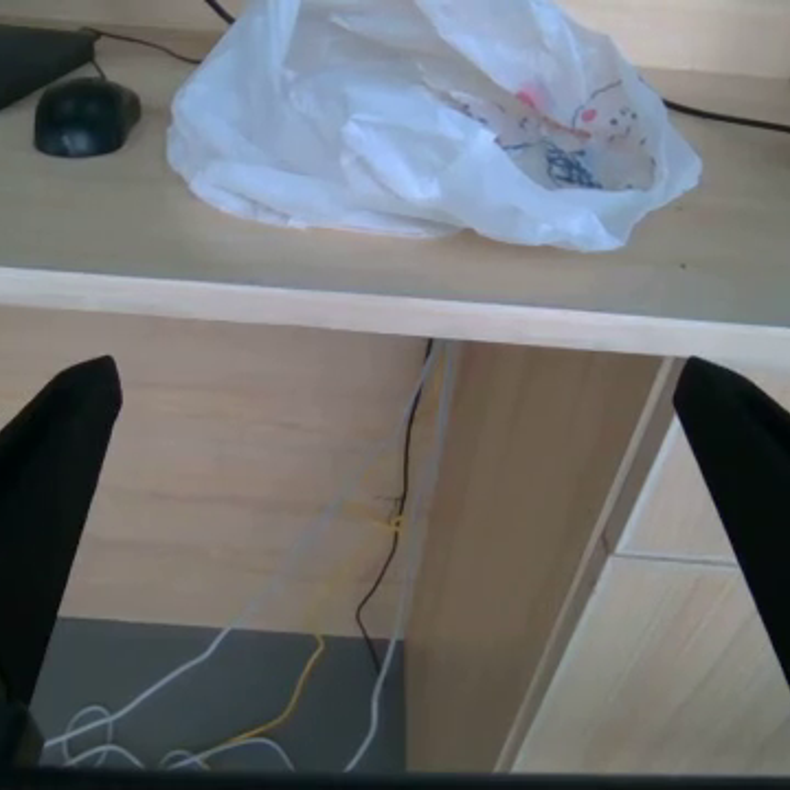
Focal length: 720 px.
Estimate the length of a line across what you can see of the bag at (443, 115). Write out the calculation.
True size ≈ 27.4 cm
Edge pixels: (176, 94), (682, 135)
Apparent size = √((682 − 176)² + (135 − 94)²) = 508 px
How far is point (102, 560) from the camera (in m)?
1.10
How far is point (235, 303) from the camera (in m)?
0.30
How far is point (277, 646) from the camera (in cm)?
114.0
